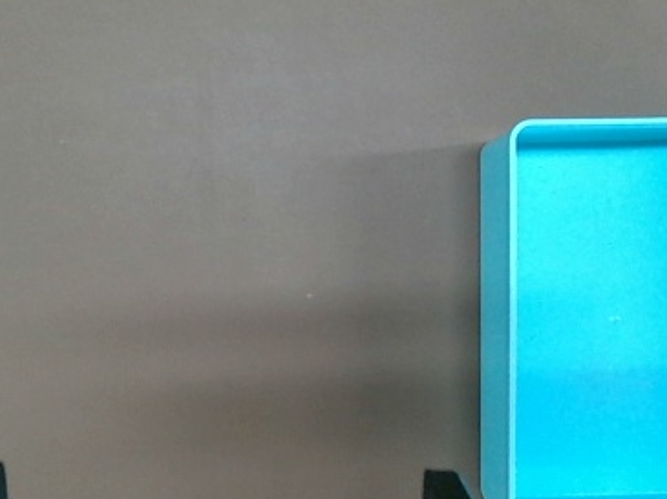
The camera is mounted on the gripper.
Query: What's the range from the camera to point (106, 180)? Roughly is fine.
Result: 56 centimeters
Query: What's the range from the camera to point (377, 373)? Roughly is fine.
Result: 59 centimeters
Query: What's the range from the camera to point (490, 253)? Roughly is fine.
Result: 54 centimeters
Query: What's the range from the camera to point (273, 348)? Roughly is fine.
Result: 58 centimeters
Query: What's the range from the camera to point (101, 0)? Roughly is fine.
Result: 54 centimeters
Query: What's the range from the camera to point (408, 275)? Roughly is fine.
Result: 58 centimeters
